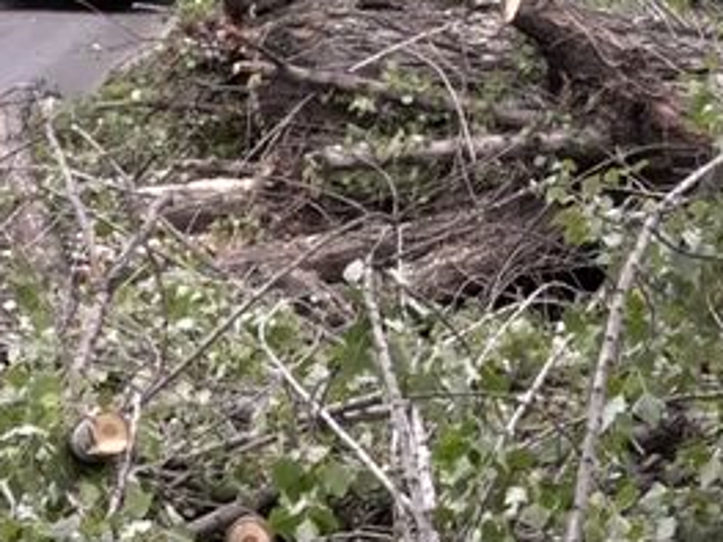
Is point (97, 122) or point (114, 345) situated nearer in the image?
point (114, 345)

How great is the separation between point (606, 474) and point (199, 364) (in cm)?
133

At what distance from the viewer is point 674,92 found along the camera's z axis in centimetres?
996

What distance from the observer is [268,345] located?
19.8ft

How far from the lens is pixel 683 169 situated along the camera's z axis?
384 inches

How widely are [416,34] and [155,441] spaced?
5.45 metres

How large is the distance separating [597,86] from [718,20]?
518 millimetres

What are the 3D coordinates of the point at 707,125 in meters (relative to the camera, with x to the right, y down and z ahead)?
(0.74, -0.31, 6.16)

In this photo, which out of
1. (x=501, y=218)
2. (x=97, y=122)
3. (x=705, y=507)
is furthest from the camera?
(x=97, y=122)

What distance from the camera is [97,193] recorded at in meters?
8.20

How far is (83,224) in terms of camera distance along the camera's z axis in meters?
7.04

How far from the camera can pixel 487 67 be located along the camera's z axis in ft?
35.7

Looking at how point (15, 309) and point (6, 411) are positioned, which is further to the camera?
point (15, 309)

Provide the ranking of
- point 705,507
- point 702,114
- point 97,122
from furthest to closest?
point 97,122 → point 702,114 → point 705,507

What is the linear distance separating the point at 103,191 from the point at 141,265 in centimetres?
86

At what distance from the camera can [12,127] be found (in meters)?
9.51

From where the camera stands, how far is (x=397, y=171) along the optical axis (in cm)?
1044

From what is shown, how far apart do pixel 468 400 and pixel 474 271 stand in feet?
13.4

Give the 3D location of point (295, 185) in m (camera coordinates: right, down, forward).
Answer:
(-0.25, -0.32, 10.80)

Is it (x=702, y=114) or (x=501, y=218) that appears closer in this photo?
(x=702, y=114)

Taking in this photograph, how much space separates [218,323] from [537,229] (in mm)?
3471

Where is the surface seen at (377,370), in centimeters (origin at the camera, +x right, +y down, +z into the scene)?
(3, 17, 501)

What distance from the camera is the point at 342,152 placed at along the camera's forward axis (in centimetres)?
1046
